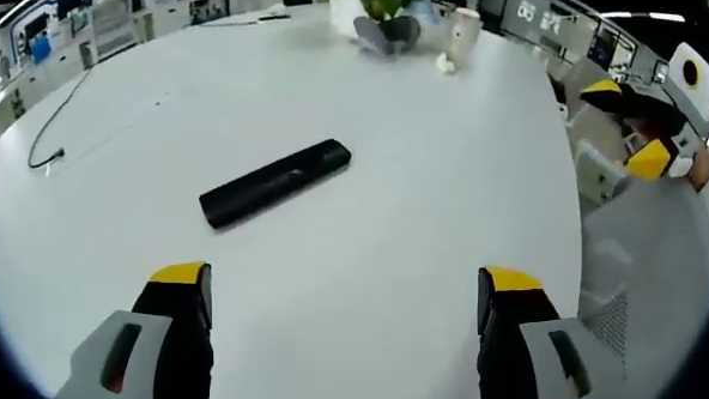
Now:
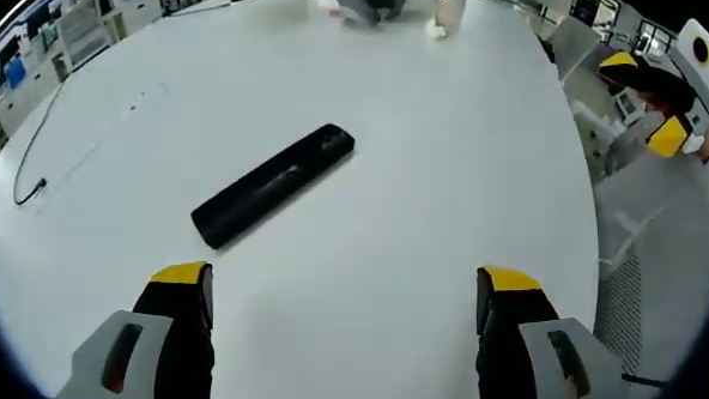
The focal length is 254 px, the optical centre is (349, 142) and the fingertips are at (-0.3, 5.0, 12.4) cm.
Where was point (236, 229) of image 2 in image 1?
[238, 214]
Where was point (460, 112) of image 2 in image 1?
[456, 139]
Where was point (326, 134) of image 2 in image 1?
[328, 147]
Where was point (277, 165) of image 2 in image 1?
[281, 167]
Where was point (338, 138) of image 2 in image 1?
[338, 151]
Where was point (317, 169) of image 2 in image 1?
[317, 174]
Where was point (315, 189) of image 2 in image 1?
[312, 192]
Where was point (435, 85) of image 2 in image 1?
[436, 114]
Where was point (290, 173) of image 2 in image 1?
[292, 174]
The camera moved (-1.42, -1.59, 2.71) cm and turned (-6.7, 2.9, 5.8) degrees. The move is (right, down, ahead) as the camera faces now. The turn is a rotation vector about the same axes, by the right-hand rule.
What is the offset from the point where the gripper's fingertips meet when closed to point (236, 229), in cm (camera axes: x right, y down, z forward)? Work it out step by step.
In image 1: (238, 214)
Lens distortion: large, but it mostly cancels out here
Without the rotation = (238, 214) rotated by (6.7, -2.9, -5.8) degrees = (232, 195)
Shift in y = 195 - 229 = -34 px
Pixels from centre = 195 - 142 = 53 px
Depth = (focal length * move down - pixels from centre * move ahead) / shift = (254 * (-1.59) - 53 * 2.71) / (-34) = (-403.86 - 143.63) / (-34) = -547.49 / (-34) = 16.1 cm
Right of the camera: about -8.0 cm
Down from the camera: about 6.2 cm
From the fingertips = (right, down, depth) - fingertips = (-8.0, 6.2, 16.1) - (-0.3, 5.0, 12.4) = (-7.7, 1.2, 3.7) cm
Would closing now pinch that exact spot? no
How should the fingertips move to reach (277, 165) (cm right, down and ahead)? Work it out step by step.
In image 1: (281, 167)
Lens distortion: small
Without the rotation = (281, 167) rotated by (6.7, -2.9, -5.8) degrees = (269, 145)
Shift in y = 145 - 165 = -20 px
Pixels from centre = 145 - 142 = 3 px
Depth = (focal length * move down - pixels from centre * move ahead) / shift = (254 * (-1.59) - 3 * 2.71) / (-20) = (-403.86 - 8.13) / (-20) = -411.99 / (-20) = 20.6 cm
Right of the camera: about -6.0 cm
Down from the camera: about 1.9 cm
From the fingertips = (right, down, depth) - fingertips = (-6.0, 1.9, 20.6) - (-0.3, 5.0, 12.4) = (-5.7, -3.1, 8.2) cm
Would closing now pinch that exact spot? no
